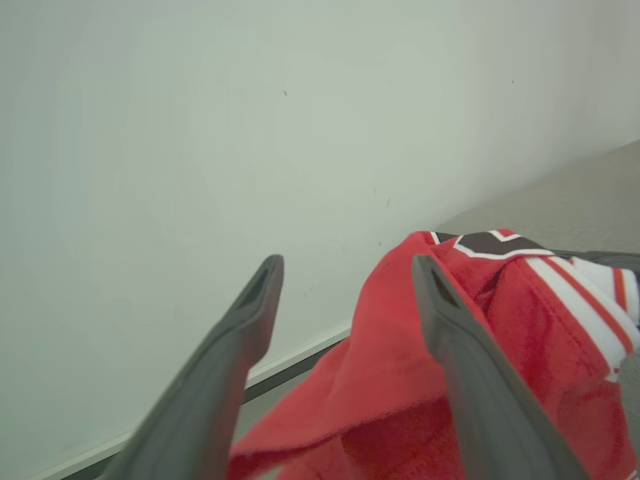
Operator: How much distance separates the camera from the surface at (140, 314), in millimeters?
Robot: Approx. 544 millimeters.
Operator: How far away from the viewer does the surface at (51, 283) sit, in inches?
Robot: Approx. 18.6 inches.
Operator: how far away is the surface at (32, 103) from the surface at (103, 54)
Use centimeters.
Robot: Approx. 10.3 centimeters.
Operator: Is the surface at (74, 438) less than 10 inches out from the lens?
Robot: No.
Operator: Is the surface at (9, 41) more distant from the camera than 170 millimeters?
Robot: Yes.
